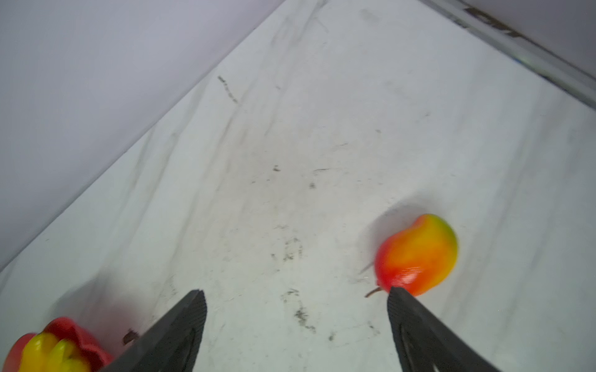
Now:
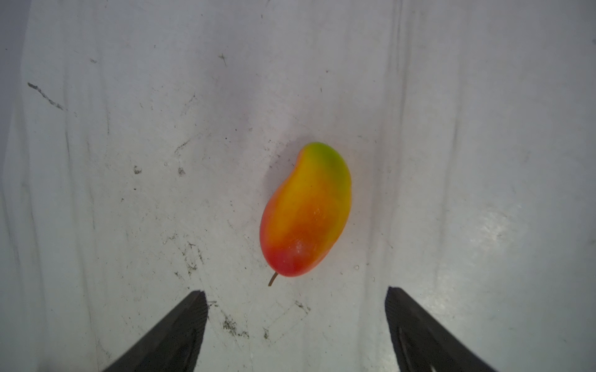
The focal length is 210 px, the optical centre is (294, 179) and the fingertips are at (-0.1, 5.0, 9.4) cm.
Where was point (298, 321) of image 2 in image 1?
[364, 338]
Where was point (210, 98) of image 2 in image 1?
[358, 150]
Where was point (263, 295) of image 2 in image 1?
[342, 304]
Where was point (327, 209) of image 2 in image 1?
[439, 260]
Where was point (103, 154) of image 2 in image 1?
[254, 146]
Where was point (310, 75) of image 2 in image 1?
[440, 171]
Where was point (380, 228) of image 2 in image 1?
[459, 297]
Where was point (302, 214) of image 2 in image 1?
[425, 254]
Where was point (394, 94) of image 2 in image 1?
[498, 211]
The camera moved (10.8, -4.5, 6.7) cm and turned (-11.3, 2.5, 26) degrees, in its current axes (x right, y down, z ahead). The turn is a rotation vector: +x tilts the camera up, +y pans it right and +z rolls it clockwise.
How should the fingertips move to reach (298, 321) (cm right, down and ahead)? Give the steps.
Same point in image 1: (364, 338)
Lens distortion: small
Corrected for the turn = (364, 338) rotated by (11.3, -2.5, -26) degrees = (394, 242)
Shift in x = 394 − 298 = 96 px
Pixels from centre = 394 − 294 = 100 px
Depth = (focal length × move right − pixels from centre × move ahead) / shift = (210 × 10.8 − 100 × 6.7) / 96 = (2268 − 670) / 96 = 1598 / 96 = 16.6 cm
Right of the camera ≈ 0.3 cm
Down from the camera ≈ 10.6 cm
Offset = (right, down, depth) − fingertips = (0.3, 10.6, 16.6) − (-0.1, 5.0, 9.4) = (0.4, 5.6, 7.2) cm
Between the fingers? no
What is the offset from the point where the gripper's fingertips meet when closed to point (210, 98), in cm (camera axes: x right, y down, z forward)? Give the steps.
Same point in image 1: (358, 150)
Lens distortion: small
Corrected for the turn = (358, 150) rotated by (11.3, -2.5, -26) degrees = (322, 83)
Shift in x = 322 − 210 = 112 px
Pixels from centre = 322 − 294 = 28 px
Depth = (focal length × move right − pixels from centre × move ahead) / shift = (210 × 10.8 − 28 × 6.7) / 112 = (2268 − 187.6) / 112 = 2080.4 / 112 = 18.6 cm
Right of the camera ≈ -7.4 cm
Down from the camera ≈ -6.7 cm
Offset = (right, down, depth) − fingertips = (-7.4, -6.7, 18.6) − (-0.1, 5.0, 9.4) = (-7.3, -11.7, 9.2) cm
Between the fingers? no
